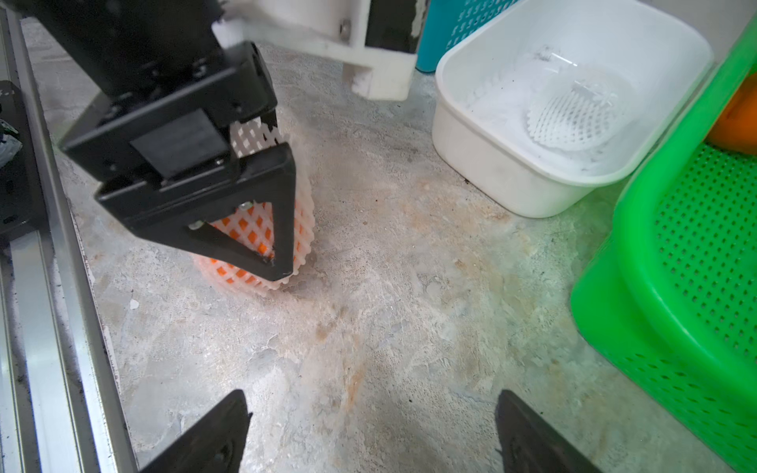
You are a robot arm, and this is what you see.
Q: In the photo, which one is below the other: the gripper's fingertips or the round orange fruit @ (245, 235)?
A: The gripper's fingertips appear below the round orange fruit @ (245, 235) in the photo.
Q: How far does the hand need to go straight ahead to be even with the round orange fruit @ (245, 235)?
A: The forward distance from the fingertips along the gripper's axis to the round orange fruit @ (245, 235) is 2.9 inches.
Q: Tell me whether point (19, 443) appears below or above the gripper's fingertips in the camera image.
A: In the camera image, point (19, 443) is below the gripper's fingertips.
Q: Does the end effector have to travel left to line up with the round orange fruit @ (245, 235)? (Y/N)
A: Y.
